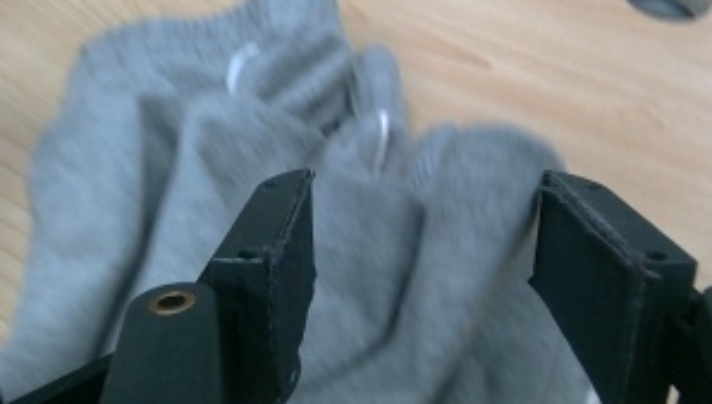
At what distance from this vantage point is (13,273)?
0.21 metres

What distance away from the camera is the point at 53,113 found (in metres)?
0.25

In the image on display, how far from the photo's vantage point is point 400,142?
197 mm

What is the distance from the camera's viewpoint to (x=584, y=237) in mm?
81

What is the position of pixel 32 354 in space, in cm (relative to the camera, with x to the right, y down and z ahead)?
(-8.0, 3.8, 13.3)

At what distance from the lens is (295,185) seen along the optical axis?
0.315 ft

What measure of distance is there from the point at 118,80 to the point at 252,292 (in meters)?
0.16

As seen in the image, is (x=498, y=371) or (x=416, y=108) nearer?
(x=498, y=371)

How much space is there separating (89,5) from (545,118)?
252 mm

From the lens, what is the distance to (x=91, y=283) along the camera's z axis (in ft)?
0.51

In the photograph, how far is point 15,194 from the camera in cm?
22.6

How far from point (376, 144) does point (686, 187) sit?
0.443 feet

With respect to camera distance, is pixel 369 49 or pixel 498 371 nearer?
pixel 498 371

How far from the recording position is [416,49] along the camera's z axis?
0.854 ft

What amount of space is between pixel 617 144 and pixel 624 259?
0.576ft

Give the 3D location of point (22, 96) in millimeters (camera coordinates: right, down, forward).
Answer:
(-161, -51, 256)

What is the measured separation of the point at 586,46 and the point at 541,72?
3.3 cm

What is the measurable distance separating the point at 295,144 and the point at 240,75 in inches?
1.57

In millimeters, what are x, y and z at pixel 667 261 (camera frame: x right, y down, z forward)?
(42, 8, 68)

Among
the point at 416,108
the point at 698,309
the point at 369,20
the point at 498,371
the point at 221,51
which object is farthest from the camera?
the point at 369,20

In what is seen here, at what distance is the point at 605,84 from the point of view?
243 millimetres

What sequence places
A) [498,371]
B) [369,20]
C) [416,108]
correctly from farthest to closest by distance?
[369,20], [416,108], [498,371]

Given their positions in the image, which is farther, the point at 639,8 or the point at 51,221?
the point at 639,8
